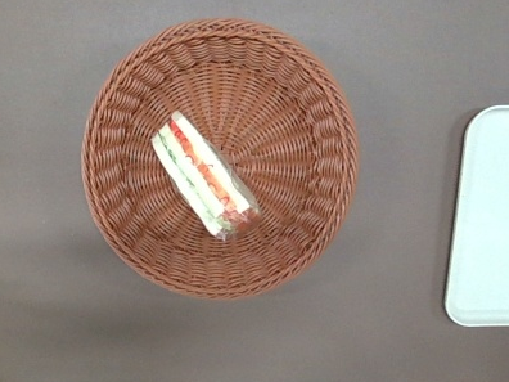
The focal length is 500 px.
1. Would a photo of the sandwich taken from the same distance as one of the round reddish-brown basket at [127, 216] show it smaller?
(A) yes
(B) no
A
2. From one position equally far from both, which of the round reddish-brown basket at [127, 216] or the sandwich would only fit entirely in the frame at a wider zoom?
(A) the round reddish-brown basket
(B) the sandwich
A
